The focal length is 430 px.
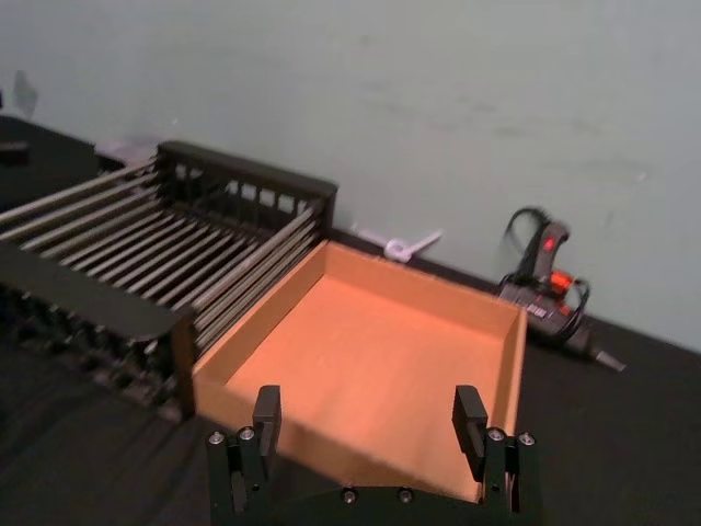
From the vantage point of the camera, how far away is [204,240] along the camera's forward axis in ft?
1.491

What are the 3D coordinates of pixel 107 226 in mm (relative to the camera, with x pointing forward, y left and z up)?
(432, 247, 44)

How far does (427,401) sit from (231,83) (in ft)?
1.430

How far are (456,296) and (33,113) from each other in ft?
2.628

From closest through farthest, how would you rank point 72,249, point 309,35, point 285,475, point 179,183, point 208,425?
point 285,475 < point 208,425 < point 72,249 < point 309,35 < point 179,183

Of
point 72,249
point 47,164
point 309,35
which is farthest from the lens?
point 47,164

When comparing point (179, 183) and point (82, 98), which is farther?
point (82, 98)

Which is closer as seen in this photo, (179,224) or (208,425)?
(208,425)

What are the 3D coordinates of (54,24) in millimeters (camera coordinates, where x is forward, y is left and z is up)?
(630, 440, 361)

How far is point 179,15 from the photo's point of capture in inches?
20.49

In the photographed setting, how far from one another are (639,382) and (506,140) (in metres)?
0.245

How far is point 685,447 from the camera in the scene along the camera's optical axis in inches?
12.51

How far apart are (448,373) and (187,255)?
27.4cm

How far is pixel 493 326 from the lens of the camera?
0.392 m

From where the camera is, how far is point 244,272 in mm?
315

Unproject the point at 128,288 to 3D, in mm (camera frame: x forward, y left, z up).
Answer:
(376, 197, -17)

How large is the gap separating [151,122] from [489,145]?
18.90 inches

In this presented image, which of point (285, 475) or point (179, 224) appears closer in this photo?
point (285, 475)

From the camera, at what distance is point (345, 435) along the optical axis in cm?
29.2

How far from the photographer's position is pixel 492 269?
472 mm

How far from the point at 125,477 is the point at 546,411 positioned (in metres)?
0.295

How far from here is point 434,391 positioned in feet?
1.097

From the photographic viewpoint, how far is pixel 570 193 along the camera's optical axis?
0.400 metres
